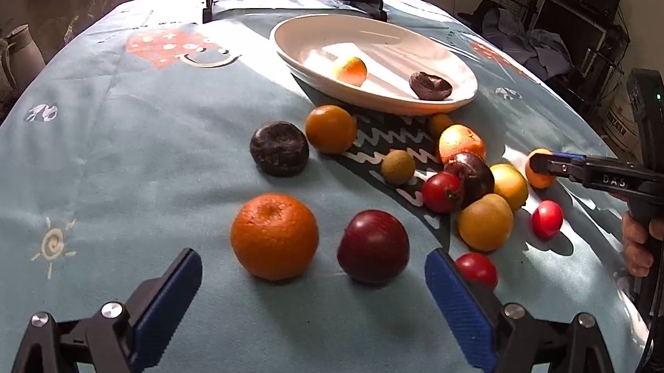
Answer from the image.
The distance from the camera to the red tomato seen at (x=443, y=189) comes out to 18.4 centimeters.
The estimated depth of the white plate seen at (x=308, y=41) from the camera is 36.9 centimeters.
The real-world width of the orange fruit seen at (x=274, y=230) is close to 4.3 centimeters.
Measured in 3D, the distance from the orange fruit seen at (x=274, y=230) to the white plate seen at (x=308, y=41) is 30.8 centimeters.
Of the two, the orange fruit seen at (x=274, y=230) and the cherry tomato seen at (x=549, y=215), the farther is the cherry tomato.
